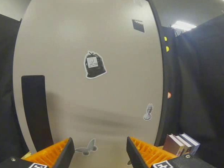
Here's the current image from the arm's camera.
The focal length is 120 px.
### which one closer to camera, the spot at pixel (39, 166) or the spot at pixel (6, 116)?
That would be the spot at pixel (39, 166).

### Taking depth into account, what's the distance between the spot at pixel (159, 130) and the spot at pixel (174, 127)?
Around 38.3 inches.

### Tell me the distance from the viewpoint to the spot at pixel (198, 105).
Somewhere near 33.7 inches.

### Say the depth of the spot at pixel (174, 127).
It's 40.6 inches away.

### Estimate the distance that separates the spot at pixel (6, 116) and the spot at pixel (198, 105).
Somewhere around 65.5 inches.

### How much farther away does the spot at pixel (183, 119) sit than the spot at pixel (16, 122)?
The spot at pixel (183, 119) is farther by 12.1 inches.

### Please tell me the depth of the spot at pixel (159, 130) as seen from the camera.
Around 11.8 inches.

